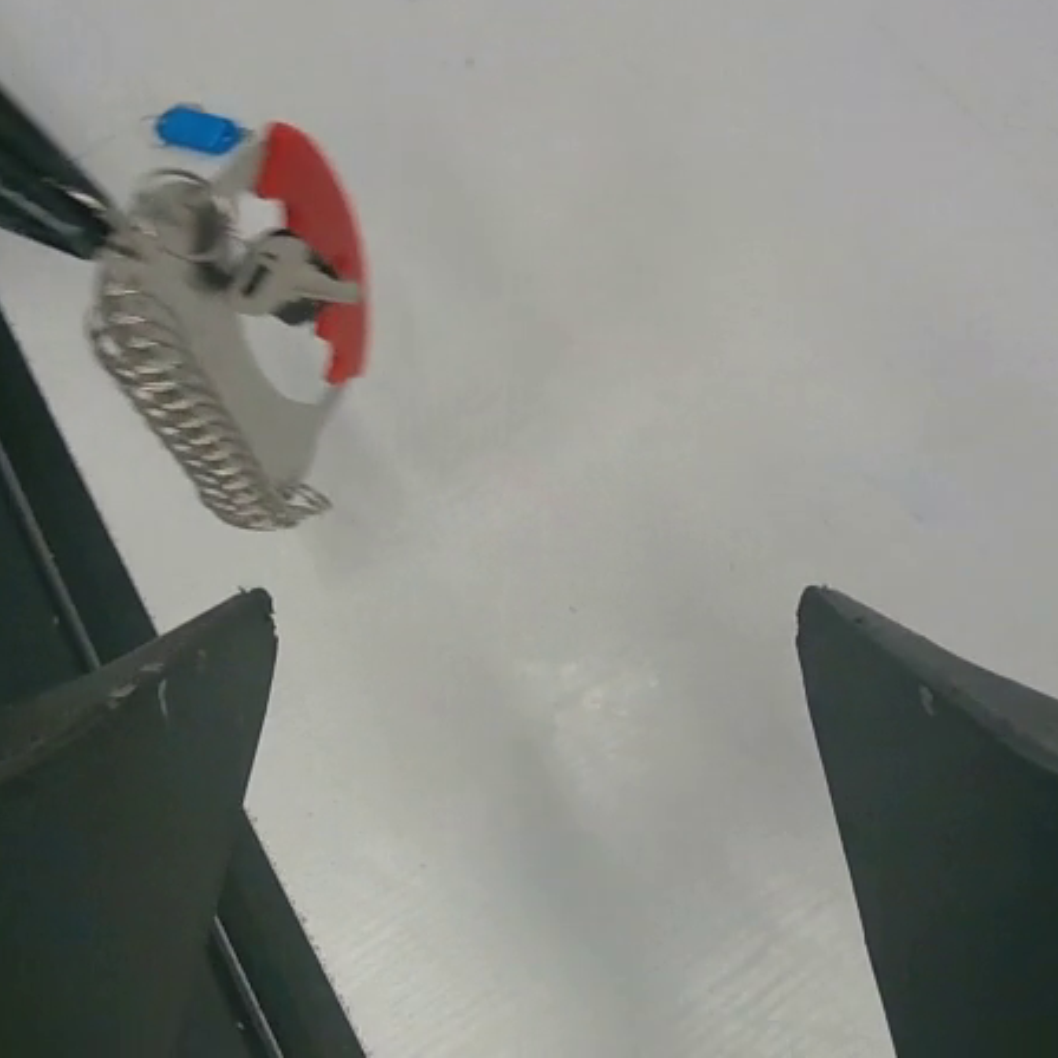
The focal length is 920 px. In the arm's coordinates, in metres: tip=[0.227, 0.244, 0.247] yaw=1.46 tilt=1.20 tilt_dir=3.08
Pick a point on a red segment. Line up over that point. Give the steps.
Red segment: pixel (296, 178)
Going straight down, the gripper lands at: (611, 724)
Error right in the picture ≈ -0.073 m
Error up in the picture ≈ 0.130 m
Picture right, in the arm's axes = (cos(yaw), sin(yaw)) = (cos(1.46), sin(1.46)) = (0.111, 0.994)
Picture up, in the arm's axes = (-sin(yaw), cos(yaw)) = (-0.994, 0.111)
Move = error right · picture right + error up · picture up = -0.073 · (0.111, 0.994) + 0.130 · (-0.994, 0.111) = (-0.137, -0.058) m
Target = tip + move = (0.227, 0.244) + (-0.137, -0.058) = (0.090, 0.186) m
Distance to move = √((-0.137)² + (-0.058)²) = 0.149 m
Lined up before the move (within 0.02 m)? 0.149 ≥ 0.02, so no
